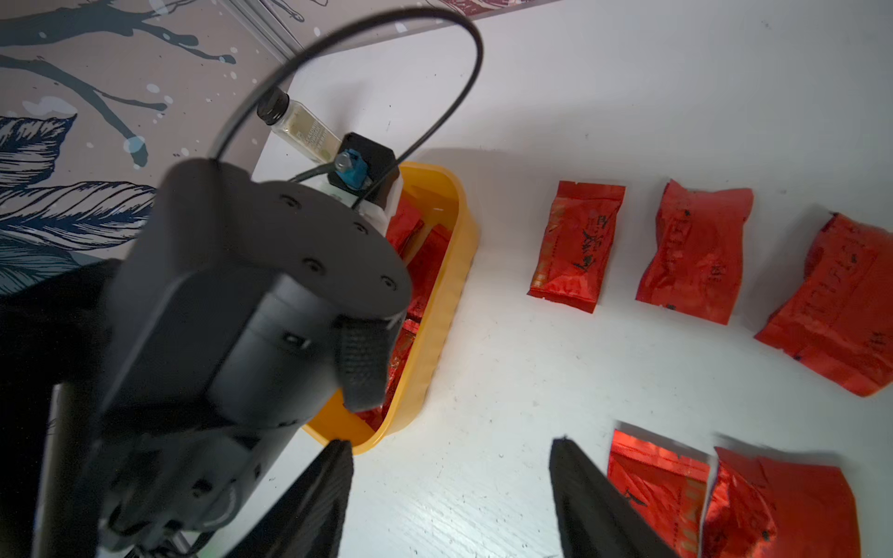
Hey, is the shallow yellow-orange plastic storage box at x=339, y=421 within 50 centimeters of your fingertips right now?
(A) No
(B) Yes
B
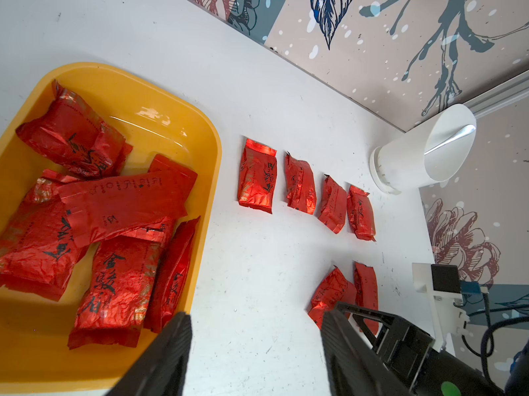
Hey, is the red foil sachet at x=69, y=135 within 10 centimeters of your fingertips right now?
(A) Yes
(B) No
B
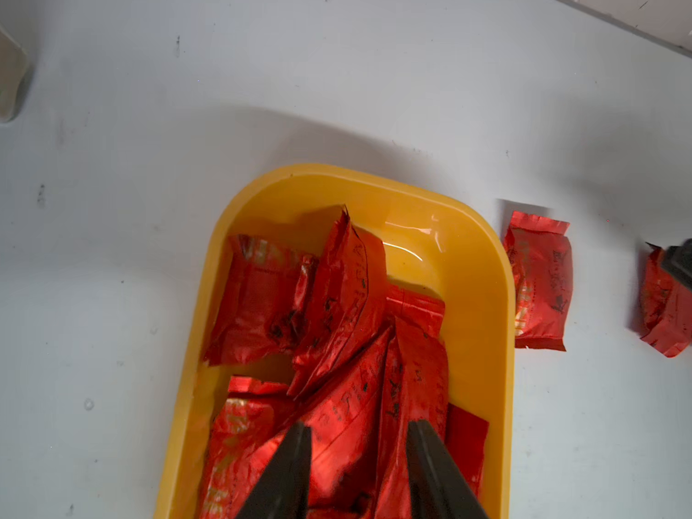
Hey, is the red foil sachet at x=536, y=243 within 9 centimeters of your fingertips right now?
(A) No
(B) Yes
A
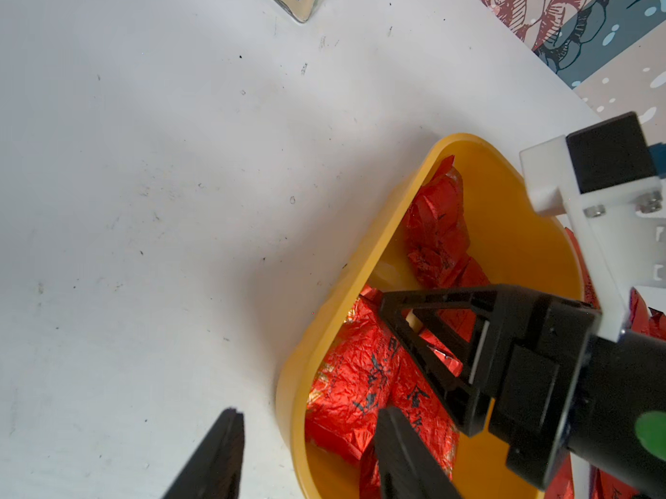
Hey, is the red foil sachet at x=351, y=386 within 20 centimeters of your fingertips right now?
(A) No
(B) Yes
B
